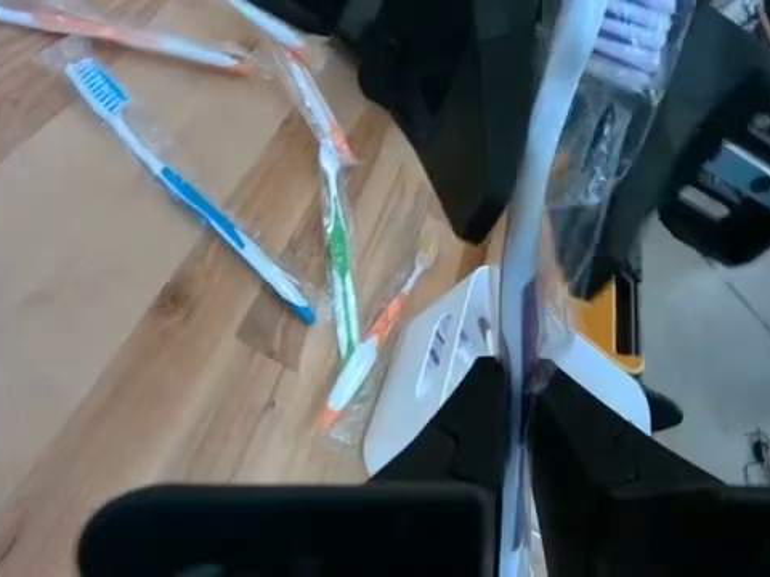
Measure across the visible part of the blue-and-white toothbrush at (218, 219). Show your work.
Real span ≈ 19.3 cm
Opposite edges: (74, 61), (312, 323)
Span in the image = √((312 - 74)² + (323 - 61)²) = 354 px
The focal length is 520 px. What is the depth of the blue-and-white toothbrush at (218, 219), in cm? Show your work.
Depth = focal length · real span / span in the image = 520 · 19.3 / 354 = 28.4 cm
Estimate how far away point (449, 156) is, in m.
0.095
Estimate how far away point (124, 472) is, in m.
0.231
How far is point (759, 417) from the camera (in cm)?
323.5
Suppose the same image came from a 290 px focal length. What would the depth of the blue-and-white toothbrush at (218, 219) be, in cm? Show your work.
Depth = focal length · real span / span in the image = 290 · 19.3 / 354 = 15.8 cm
